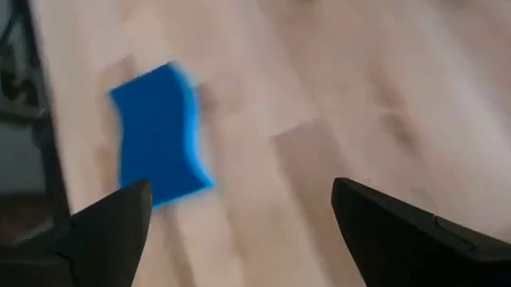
Question: How far are the tips of the gripper jaws from the lone sponge (cm)?
Answer: 14.3 centimetres.

